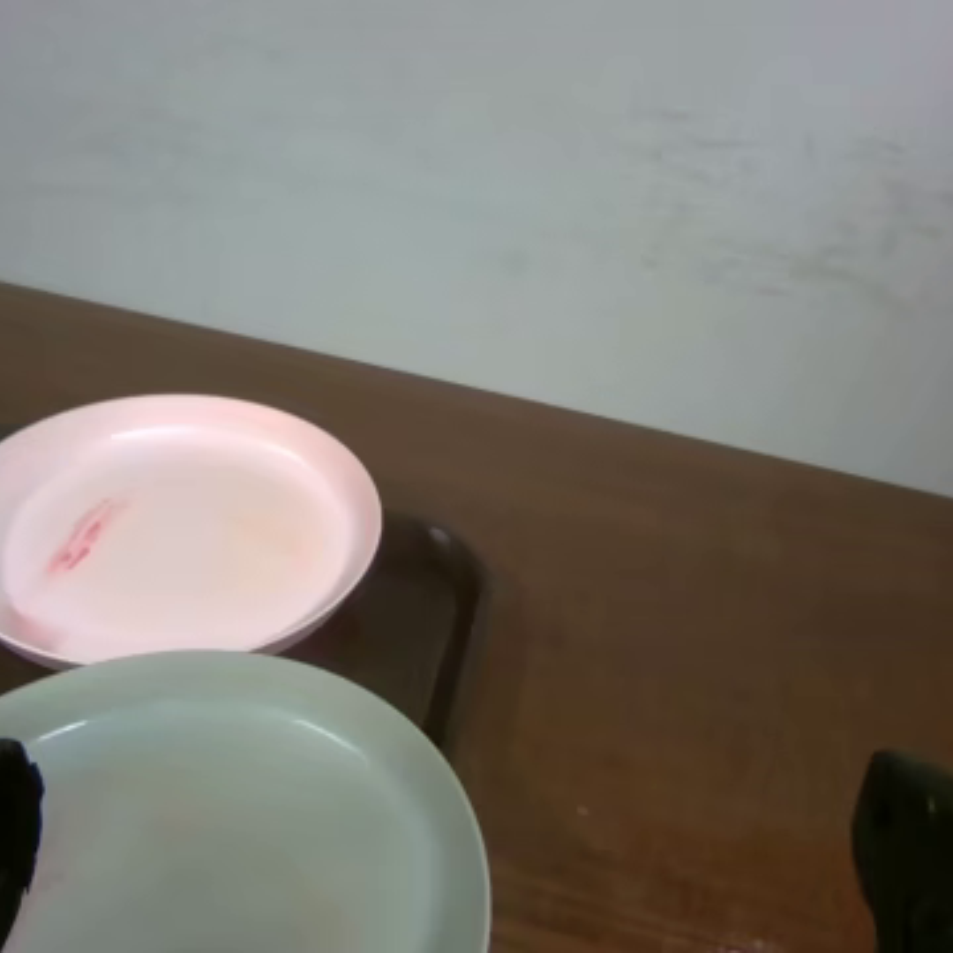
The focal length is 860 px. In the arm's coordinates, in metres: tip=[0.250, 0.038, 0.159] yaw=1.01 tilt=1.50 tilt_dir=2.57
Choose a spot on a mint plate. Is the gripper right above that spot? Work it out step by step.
Mint plate: at (239, 811)
Spot straight below the gripper: below the picture
Error right in the picture: about -0.044 m
Error up in the picture: about 0.128 m
Picture right, in the arm's axes = (cos(yaw), sin(yaw)) = (cos(1.01), sin(1.01)) = (0.532, 0.847)
Picture up, in the arm's axes = (-sin(yaw), cos(yaw)) = (-0.847, 0.532)
Move = error right * picture right + error up * picture up = -0.044 * (0.532, 0.847) + 0.128 * (-0.847, 0.532) = (-0.132, 0.031) m
Goal = tip + move = (0.250, 0.038) + (-0.132, 0.031) = (0.118, 0.069) m
Length of the move = sqrt((-0.132)^2 + 0.031^2) = 0.136 m
Lined up (within 0.02 m)? 0.136 >= 0.02, so no
